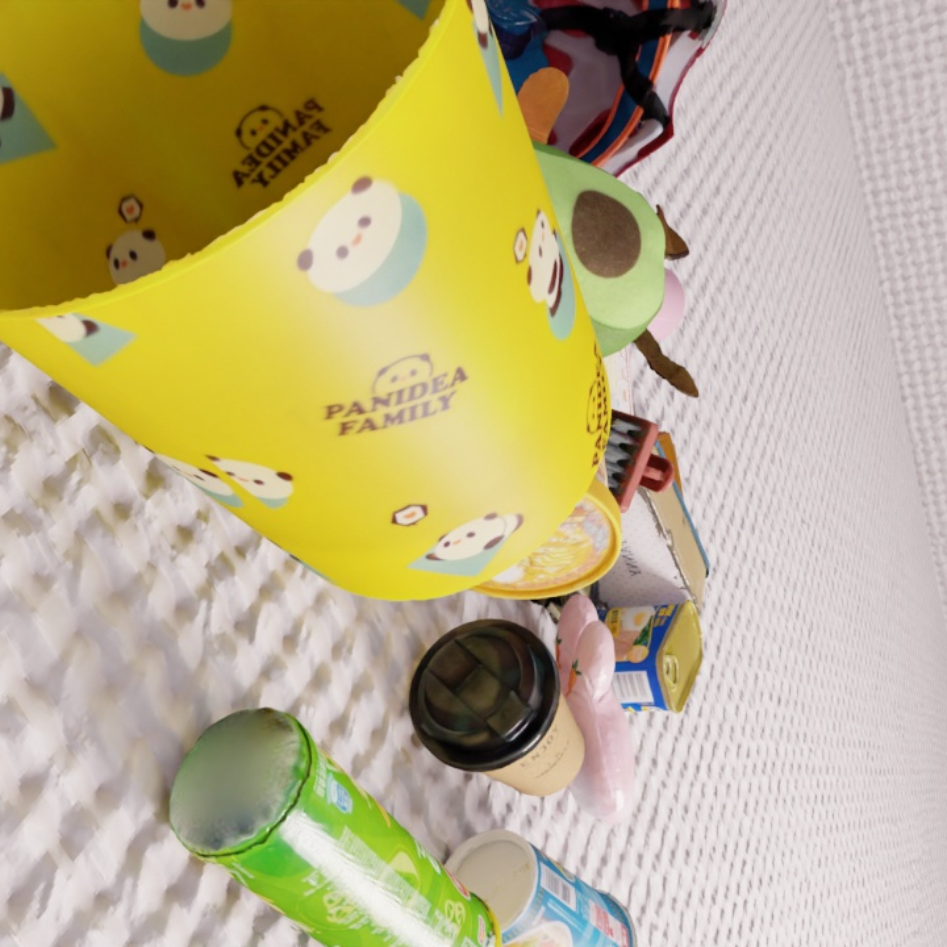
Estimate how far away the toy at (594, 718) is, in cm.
85.6
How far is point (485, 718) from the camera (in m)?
0.703
